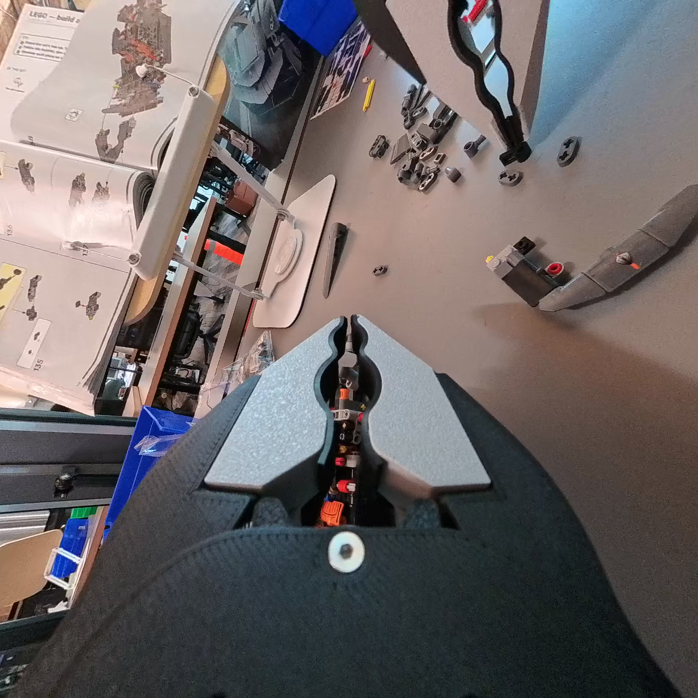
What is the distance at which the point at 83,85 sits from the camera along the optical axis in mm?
337

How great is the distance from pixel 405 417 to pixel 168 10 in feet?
1.807

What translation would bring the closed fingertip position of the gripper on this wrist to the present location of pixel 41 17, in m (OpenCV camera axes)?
(-0.388, -0.402, 0.218)

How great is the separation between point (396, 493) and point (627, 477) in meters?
0.110

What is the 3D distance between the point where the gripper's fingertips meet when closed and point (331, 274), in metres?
0.196

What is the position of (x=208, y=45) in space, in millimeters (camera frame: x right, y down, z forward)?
(-161, -346, 334)

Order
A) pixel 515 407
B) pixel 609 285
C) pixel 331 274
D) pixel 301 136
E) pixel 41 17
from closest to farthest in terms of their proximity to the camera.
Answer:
pixel 609 285, pixel 515 407, pixel 331 274, pixel 41 17, pixel 301 136

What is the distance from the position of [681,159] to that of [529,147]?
0.249 ft

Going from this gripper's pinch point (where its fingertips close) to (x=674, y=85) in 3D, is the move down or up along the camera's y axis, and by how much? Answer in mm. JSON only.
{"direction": "up", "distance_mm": 108}

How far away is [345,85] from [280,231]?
247 mm

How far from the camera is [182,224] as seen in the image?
329 millimetres

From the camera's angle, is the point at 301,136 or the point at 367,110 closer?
the point at 367,110

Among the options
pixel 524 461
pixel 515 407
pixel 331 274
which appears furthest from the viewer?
pixel 331 274

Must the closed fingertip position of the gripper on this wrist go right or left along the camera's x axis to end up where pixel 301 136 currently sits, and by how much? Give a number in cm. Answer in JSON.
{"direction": "left", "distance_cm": 9.4}

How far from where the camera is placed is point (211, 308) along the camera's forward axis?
4503mm

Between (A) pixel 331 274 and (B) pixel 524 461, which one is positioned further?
(A) pixel 331 274

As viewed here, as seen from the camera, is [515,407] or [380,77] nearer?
[515,407]

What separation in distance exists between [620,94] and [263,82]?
2.187 feet

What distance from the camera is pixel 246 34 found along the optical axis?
1.805 ft

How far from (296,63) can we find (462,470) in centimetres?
83.6

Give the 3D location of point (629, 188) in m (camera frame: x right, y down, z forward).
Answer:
(0.135, -0.077, 0.140)

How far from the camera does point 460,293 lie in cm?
19.9

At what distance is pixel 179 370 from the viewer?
435.9 centimetres

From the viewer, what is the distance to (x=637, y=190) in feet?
0.453

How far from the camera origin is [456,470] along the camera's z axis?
0.217ft

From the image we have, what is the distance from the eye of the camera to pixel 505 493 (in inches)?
2.43

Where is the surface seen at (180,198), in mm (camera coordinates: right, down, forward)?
(-185, -165, 321)
